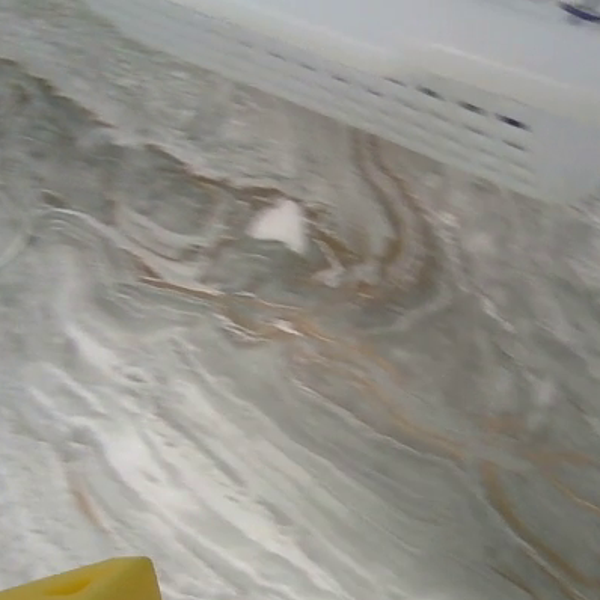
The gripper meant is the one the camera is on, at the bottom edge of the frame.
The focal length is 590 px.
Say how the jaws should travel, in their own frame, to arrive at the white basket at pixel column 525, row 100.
Right 2.0 centimetres, up 6.9 centimetres and forward 2.4 centimetres.
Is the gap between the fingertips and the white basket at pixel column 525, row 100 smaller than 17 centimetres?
Yes.
